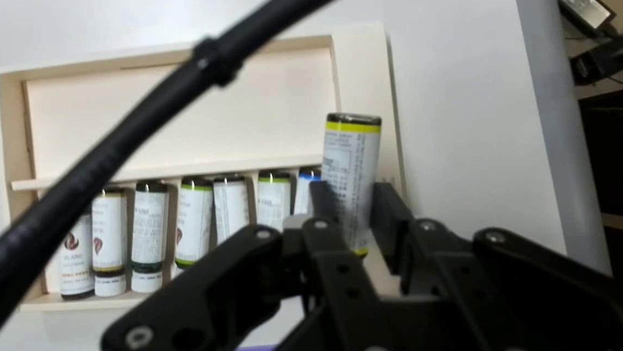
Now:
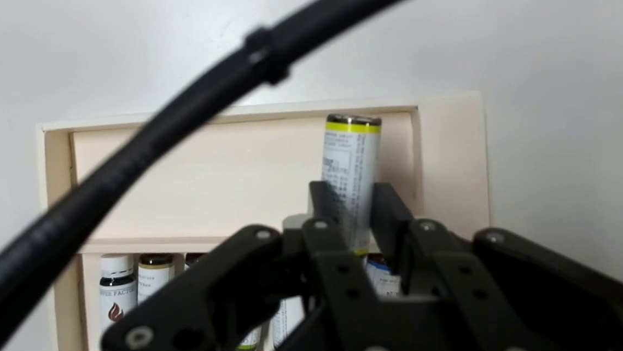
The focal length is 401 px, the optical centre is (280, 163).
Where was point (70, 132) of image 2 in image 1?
[24, 80]
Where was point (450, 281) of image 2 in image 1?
on the gripper
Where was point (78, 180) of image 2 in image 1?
[32, 126]
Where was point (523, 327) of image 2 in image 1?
on the gripper
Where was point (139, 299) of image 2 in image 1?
[94, 229]
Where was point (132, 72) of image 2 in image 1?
[82, 24]
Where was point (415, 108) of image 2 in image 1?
[330, 37]
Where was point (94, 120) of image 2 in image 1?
[47, 64]
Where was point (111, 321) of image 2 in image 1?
[66, 250]
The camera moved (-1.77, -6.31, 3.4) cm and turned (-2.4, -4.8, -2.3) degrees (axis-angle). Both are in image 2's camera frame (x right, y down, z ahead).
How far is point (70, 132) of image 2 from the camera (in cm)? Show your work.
Match in image 1: (24, 80)
Lens distortion: small
Corrected for the turn = (24, 80) rotated by (2.4, 4.8, 2.3) degrees = (70, 58)
Disparity in y = 58 − 132 = -74 px
Pixels from centre = 58 − 163 = -105 px
Depth = (focal length × move down − pixels from centre × move ahead) / disparity = (401 × (-6.31) − (-105) × 3.4) / (-74) = (-2530.31 − (-357)) / (-74) = -2173.31 / (-74) = 29.4 cm
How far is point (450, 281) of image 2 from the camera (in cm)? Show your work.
Match in image 1: it moves with the camera, so can't triangulate
Estimated depth ≈ 9.4 cm
